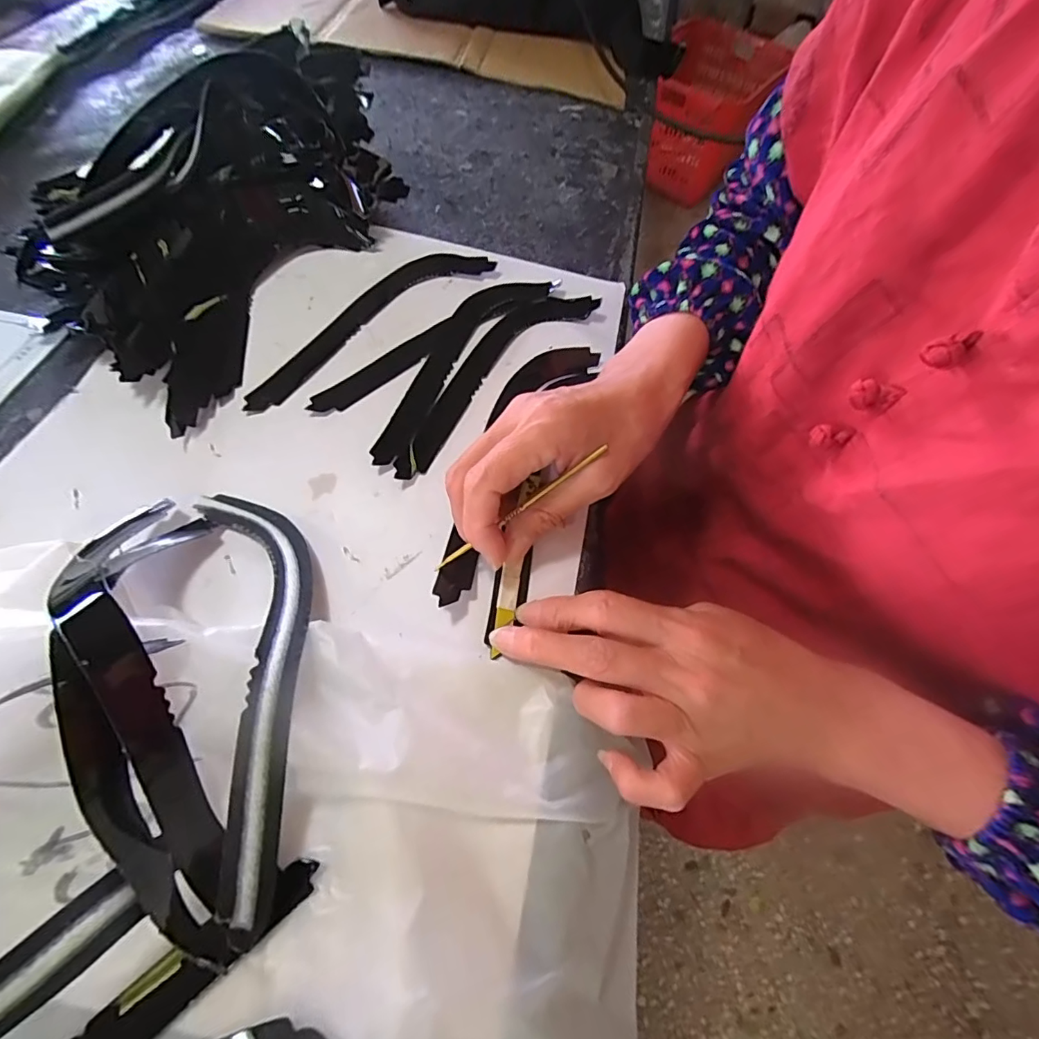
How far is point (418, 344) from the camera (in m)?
0.34
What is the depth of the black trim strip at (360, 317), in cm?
35.2
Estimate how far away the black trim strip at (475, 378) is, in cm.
33.7
